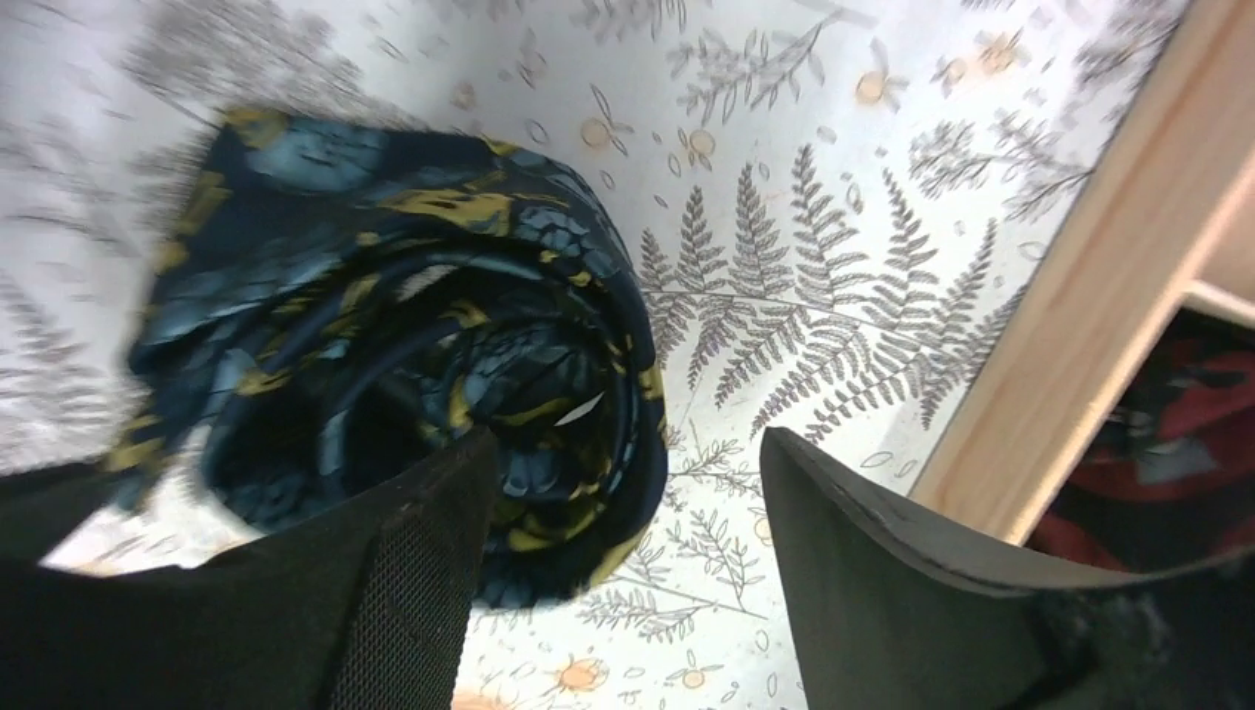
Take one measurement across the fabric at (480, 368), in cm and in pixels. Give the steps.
Real span ≈ 14.3 cm
Endpoints: (156, 282), (664, 418)
Apparent span = √((664 - 156)² + (418 - 282)²) = 526 px
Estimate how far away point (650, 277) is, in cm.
21.5
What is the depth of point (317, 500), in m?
0.172
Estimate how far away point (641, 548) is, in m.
0.248
